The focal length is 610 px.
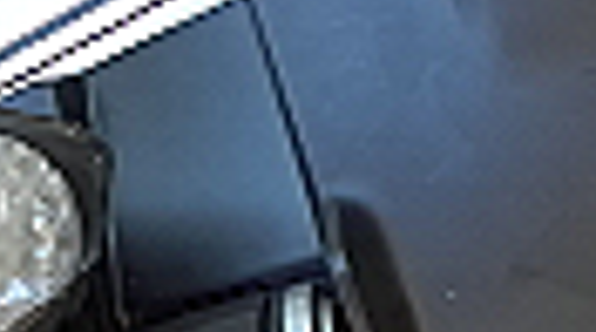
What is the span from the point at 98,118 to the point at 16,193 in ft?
0.740

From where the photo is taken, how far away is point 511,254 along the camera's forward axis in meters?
0.399

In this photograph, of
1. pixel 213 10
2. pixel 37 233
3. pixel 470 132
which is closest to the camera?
pixel 37 233

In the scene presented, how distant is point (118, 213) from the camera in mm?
507

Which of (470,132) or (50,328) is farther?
(470,132)

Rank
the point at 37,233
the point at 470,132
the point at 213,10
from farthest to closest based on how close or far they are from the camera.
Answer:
1. the point at 213,10
2. the point at 470,132
3. the point at 37,233

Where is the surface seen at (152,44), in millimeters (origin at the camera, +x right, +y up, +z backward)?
(-131, 111, -541)

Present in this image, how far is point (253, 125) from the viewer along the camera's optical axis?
1.583ft

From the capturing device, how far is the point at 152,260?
19.20 inches

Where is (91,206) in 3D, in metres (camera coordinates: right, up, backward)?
(-0.120, -0.024, -0.344)

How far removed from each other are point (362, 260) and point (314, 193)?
5.8cm

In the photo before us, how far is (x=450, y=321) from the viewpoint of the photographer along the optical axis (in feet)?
1.293

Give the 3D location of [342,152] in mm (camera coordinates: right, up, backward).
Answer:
(29, 9, -434)

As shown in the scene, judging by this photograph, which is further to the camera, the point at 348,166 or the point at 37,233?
the point at 348,166

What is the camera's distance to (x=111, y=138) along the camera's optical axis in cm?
53.0

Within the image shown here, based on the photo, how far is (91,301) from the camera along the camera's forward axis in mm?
483

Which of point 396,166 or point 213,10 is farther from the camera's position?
point 213,10

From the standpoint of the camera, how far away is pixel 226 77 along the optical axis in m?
0.500

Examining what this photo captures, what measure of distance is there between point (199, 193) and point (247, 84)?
9.5 centimetres

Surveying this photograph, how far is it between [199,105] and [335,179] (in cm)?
14.4

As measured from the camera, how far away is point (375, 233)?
0.414 meters

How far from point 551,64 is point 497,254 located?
12.3 cm

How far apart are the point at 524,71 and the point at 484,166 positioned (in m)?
0.065
